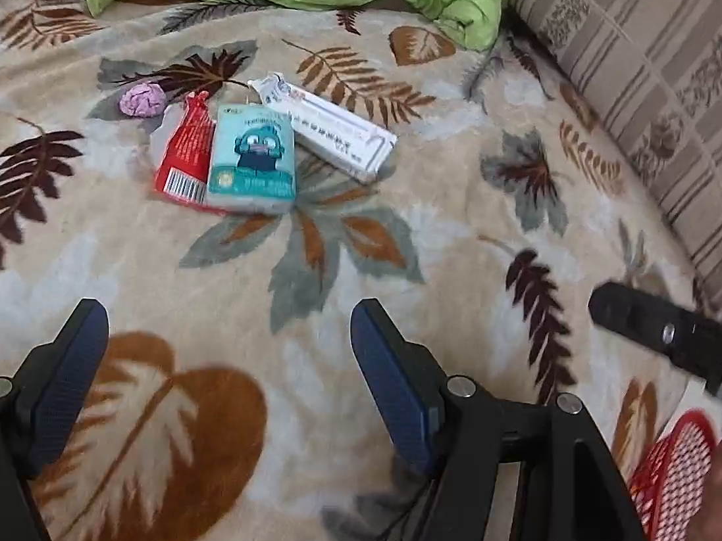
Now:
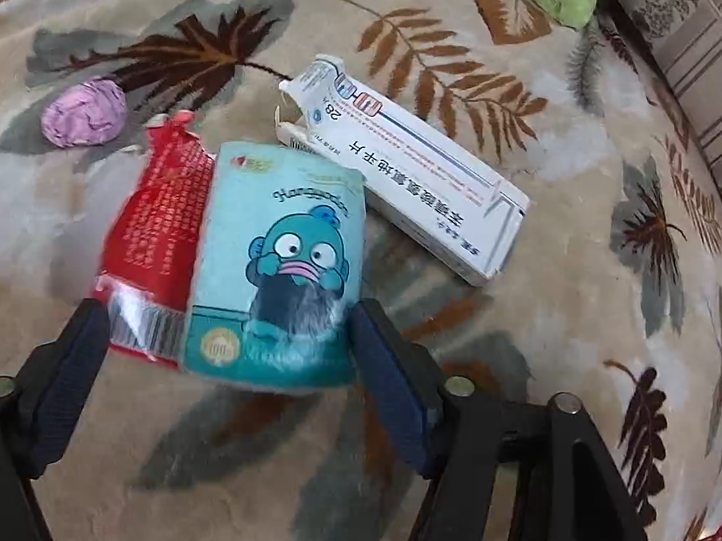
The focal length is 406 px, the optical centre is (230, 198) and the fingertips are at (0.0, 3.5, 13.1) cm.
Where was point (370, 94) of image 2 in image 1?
[299, 91]
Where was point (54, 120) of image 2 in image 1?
[128, 101]
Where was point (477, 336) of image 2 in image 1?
[371, 207]
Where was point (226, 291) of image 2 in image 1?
[226, 157]
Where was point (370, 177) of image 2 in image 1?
[296, 126]
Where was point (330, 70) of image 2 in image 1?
[274, 77]
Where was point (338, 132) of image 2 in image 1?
[279, 107]
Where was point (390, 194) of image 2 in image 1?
[308, 133]
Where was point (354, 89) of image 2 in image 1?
[289, 88]
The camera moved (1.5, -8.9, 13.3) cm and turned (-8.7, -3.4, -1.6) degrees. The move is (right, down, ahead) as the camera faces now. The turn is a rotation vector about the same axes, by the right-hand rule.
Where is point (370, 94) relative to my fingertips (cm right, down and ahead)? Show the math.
In image 1: (299, 91)
Lens distortion: small
With the camera's turn undone = (299, 91) rotated by (8.7, 3.4, 1.6) degrees = (333, 22)
Disparity in y = 22 − 94 = -72 px
Pixels from centre = 22 − 198 = -176 px
Depth = (focal length × move down − pixels from centre × move ahead) ÷ disparity = (406 × (-8.9) − (-176) × 13.3) ÷ (-72) = (-3613.4 − (-2340.8)) ÷ (-72) = -1272.6 ÷ (-72) = 17.7 cm
Right of the camera ≈ 6.5 cm
Down from the camera ≈ -4.8 cm
From the fingertips = (right, down, depth) − fingertips = (6.5, -4.8, 17.7) − (0.0, 3.5, 13.1) = (6.5, -8.3, 4.6) cm
If I closed now, would that point be between the fingertips? no
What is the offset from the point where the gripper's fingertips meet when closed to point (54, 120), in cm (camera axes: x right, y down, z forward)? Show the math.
In image 1: (128, 101)
Lens distortion: large, but it has little effect on this depth
With the camera's turn undone = (128, 101) rotated by (8.7, 3.4, 1.6) degrees = (153, 32)
Disparity in x = 153 − 54 = 99 px
Pixels from centre = 153 − 230 = -77 px
Depth = (focal length × move right − pixels from centre × move ahead) ÷ disparity = (406 × 1.5 − (-77) × 13.3) ÷ 99 = (609 − (-1024.1)) ÷ 99 = 1633.1 ÷ 99 = 16.5 cm
Right of the camera ≈ -7.8 cm
Down from the camera ≈ -3.4 cm
From the fingertips = (right, down, depth) − fingertips = (-7.8, -3.4, 16.5) − (0.0, 3.5, 13.1) = (-7.8, -6.9, 3.4) cm
If I closed now, would that point be between the fingertips? no
